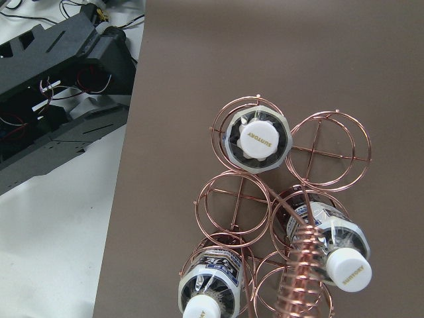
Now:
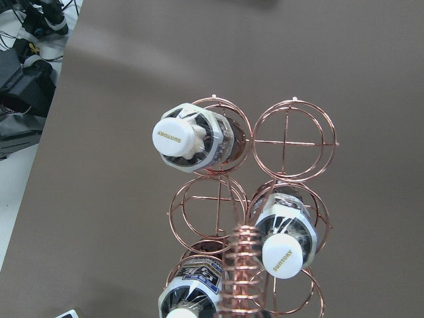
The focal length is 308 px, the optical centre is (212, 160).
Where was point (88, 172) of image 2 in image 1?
[192, 150]
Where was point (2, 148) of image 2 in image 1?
[84, 133]
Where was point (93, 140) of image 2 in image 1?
[193, 108]
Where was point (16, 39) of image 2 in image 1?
[82, 5]
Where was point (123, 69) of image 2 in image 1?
[222, 10]
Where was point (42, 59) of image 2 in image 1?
[113, 26]
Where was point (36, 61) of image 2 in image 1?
[107, 29]
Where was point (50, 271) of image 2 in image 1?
[158, 282]
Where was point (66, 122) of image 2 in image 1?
[157, 90]
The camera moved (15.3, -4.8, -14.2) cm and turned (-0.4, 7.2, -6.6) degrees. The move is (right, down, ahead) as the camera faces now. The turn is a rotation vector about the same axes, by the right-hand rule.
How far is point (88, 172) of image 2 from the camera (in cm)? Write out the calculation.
Match in image 1: (192, 150)
Lens distortion: small
With the camera's turn undone = (192, 150) rotated by (0.4, -7.2, 6.6) degrees = (154, 143)
Parallax in x = 154 − 88 = 66 px
Pixels from centre = 154 − 212 = -58 px
Depth = (focal length × move right − pixels from centre × move ahead) / parallax = (308 × 15.3 − (-58) × (-14.2)) / 66 = (4712.4 − 823.6) / 66 = 3888.8 / 66 = 58.9 cm
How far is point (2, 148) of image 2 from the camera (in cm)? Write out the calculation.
Match in image 1: (84, 133)
Lens distortion: small
With the camera's turn undone = (84, 133) rotated by (0.4, -7.2, 6.6) degrees = (40, 111)
Parallax in x = 40 − 2 = 38 px
Pixels from centre = 40 − 212 = -172 px
Depth = (focal length × move right − pixels from centre × move ahead) / parallax = (308 × 15.3 − (-172) × (-14.2)) / 38 = (4712.4 − 2442.4) / 38 = 2270 / 38 = 59.7 cm
